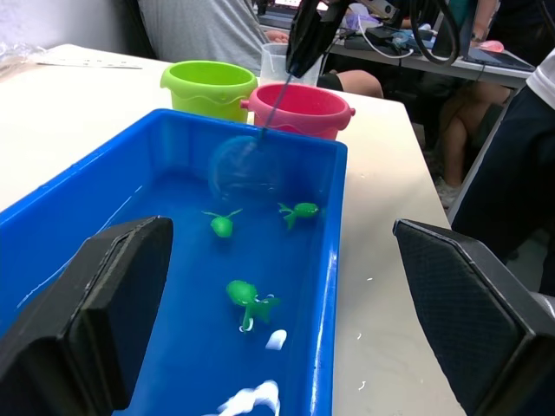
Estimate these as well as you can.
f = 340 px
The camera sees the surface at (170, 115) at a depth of 0.329 m.
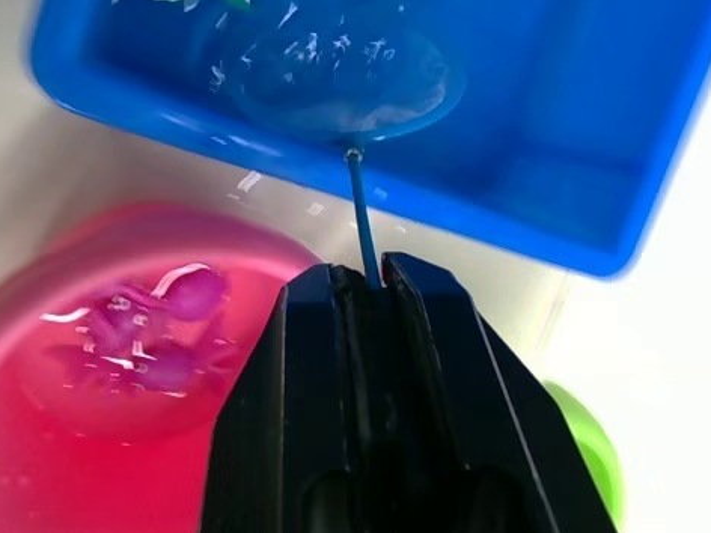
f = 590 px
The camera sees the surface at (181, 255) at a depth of 0.145 m.
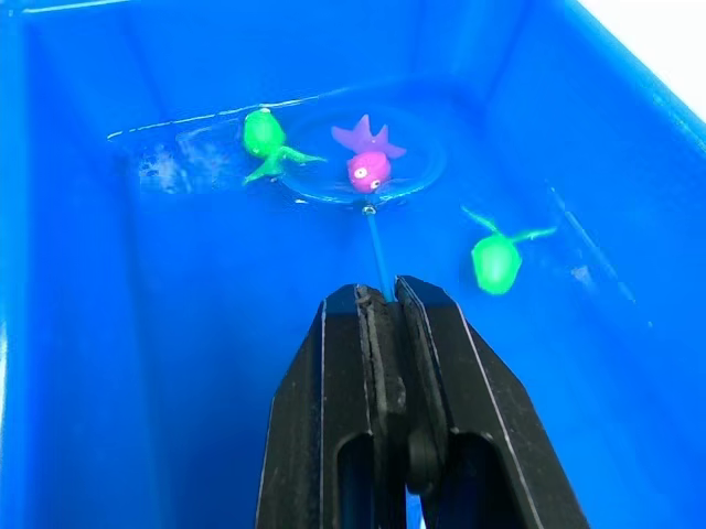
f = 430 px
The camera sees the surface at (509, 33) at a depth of 0.183 m.
